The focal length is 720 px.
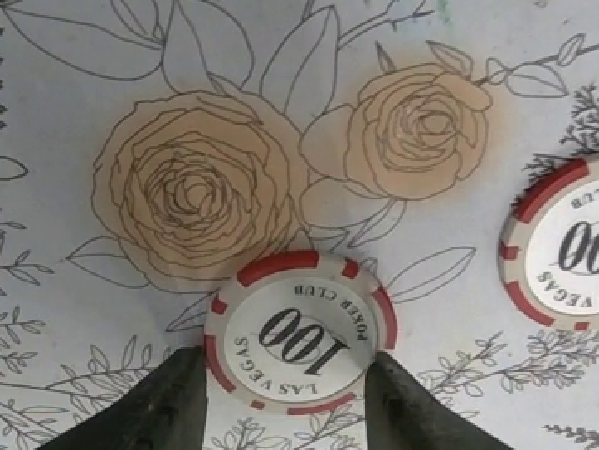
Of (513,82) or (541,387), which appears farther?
(541,387)

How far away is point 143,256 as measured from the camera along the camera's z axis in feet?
0.453

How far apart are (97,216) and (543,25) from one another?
3.41 inches

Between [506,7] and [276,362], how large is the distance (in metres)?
0.081

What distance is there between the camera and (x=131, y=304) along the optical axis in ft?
0.468

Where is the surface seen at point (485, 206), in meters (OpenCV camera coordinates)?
(0.036, -0.003, 0.140)

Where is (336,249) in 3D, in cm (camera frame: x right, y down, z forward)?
(0.7, 0.5, 14.1)

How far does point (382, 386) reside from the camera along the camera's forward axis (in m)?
0.122

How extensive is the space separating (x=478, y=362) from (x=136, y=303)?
0.249ft

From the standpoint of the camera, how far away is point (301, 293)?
0.469ft

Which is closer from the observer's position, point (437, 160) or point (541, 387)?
point (437, 160)

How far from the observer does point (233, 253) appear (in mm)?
140

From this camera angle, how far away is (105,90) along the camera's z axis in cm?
12.3

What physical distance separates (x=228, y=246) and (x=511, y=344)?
0.067m

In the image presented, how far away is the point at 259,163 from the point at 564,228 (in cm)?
6.2

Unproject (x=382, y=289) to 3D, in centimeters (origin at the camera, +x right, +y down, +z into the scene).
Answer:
(1.7, 1.3, 14.6)

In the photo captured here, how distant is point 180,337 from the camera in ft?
0.484

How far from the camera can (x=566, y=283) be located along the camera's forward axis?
0.486 ft

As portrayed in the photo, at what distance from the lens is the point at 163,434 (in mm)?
97

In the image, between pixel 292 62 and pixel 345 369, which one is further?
pixel 345 369

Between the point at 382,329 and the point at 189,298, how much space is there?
0.133 ft
